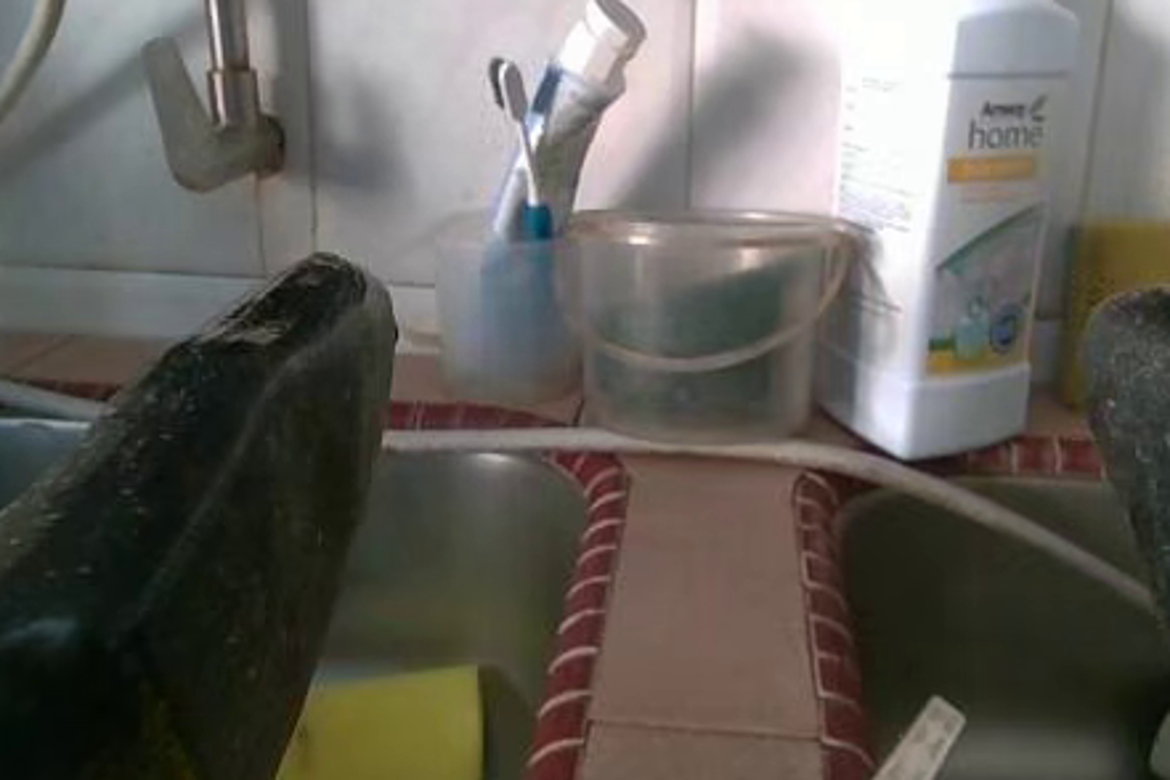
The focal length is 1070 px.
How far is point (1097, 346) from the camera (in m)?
0.098
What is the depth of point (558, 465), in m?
0.448
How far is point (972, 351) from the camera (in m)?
0.438
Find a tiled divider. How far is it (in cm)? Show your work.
Pixel: (691, 616)
Opposite edges: (594, 679), (816, 701)
Size in the image = sqrt((816 - 594)**2 + (701 - 679)**2) = 223 px
True size ~ 6.3 cm
Depth = focal length * true size / size in the image = 1070 * 6.3 / 223 = 30.2 cm
